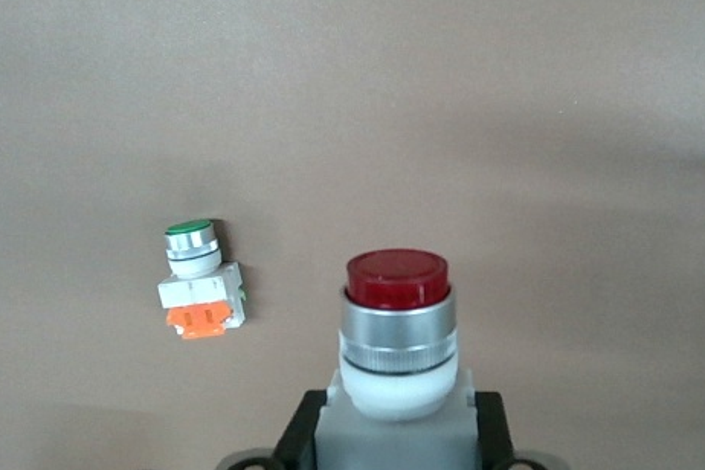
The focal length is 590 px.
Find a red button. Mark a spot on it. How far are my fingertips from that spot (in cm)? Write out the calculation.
Where the fingertips would meet: at (401, 445), depth ≈ 16.4 cm
Red button: at (397, 280), depth ≈ 12.8 cm
Ahead = object depth − fingertip depth = 12.8 − 16.4 = -3.6 cm
Right of the fingertips ≈ 0.2 cm
Down from the fingertips ≈ -5.0 cm
Total distance = √(ahead² + right² + down²) = √((-3.6)² + 0.2² + (-5.0)²) = 6.2 cm
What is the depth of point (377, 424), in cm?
13.4
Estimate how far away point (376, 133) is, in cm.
33.5
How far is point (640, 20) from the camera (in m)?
0.325
